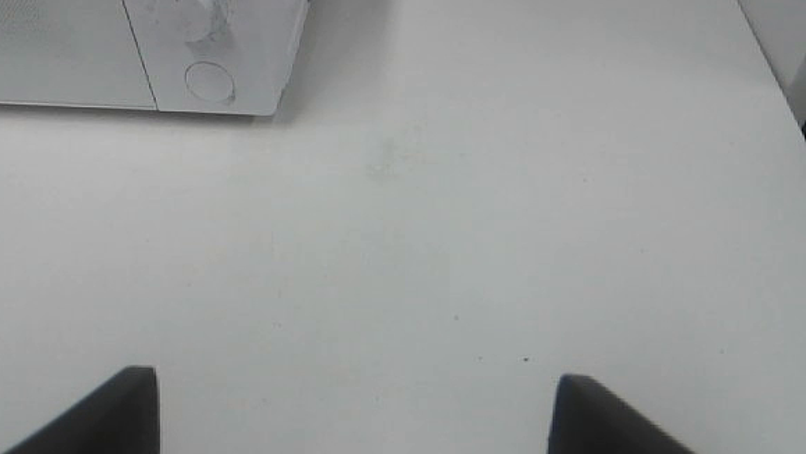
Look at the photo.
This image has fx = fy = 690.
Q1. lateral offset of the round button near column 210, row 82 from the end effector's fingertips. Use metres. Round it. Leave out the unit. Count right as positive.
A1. -0.10

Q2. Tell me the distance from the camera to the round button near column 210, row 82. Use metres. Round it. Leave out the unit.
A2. 0.51

